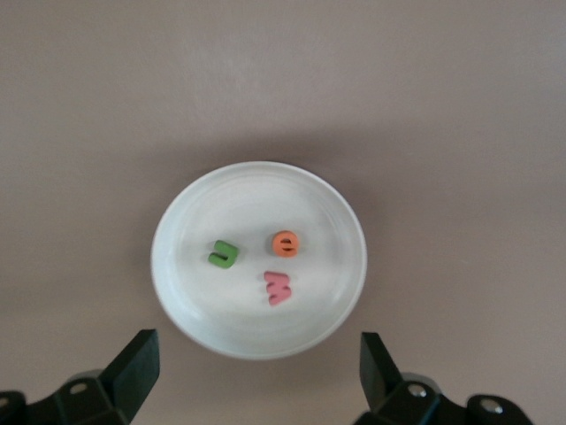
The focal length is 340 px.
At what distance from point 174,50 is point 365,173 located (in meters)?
0.20

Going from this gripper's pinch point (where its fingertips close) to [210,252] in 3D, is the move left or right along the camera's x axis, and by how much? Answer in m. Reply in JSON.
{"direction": "left", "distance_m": 0.062}

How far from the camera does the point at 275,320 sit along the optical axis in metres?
0.35

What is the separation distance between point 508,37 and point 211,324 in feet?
1.25

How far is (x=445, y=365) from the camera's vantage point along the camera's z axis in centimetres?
38.6

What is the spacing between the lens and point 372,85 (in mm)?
301

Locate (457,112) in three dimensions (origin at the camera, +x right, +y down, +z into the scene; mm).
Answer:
(158, -92, 311)

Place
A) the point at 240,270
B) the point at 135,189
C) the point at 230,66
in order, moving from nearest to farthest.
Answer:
the point at 230,66
the point at 135,189
the point at 240,270

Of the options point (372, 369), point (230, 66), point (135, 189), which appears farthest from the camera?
point (135, 189)

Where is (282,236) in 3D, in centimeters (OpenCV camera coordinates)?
(-0.3, 2.2, 32.3)

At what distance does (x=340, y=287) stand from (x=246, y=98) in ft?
0.65

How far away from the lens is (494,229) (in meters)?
0.34

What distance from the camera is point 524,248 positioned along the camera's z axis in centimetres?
35.1

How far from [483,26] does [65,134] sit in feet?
1.23

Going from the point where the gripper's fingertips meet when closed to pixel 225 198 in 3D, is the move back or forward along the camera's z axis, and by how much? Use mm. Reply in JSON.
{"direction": "forward", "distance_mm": 153}

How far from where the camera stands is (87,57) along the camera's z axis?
28.3cm

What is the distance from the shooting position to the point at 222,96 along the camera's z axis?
0.975 feet

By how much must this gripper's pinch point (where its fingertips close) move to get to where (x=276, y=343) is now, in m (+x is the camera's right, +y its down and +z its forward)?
(0.002, 0.073, 0.187)

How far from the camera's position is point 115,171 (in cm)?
31.0

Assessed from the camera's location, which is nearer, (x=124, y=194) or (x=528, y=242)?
(x=124, y=194)

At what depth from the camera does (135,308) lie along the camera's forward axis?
0.35 meters

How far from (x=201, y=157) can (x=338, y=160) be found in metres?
0.13

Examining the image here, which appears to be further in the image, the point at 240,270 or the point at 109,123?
the point at 240,270

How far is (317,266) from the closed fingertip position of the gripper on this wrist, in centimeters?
18.2

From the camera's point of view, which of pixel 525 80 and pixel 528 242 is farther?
pixel 528 242

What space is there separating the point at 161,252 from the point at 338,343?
8.27 inches

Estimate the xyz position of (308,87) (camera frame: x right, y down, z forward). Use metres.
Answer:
(0.020, -0.111, 0.298)
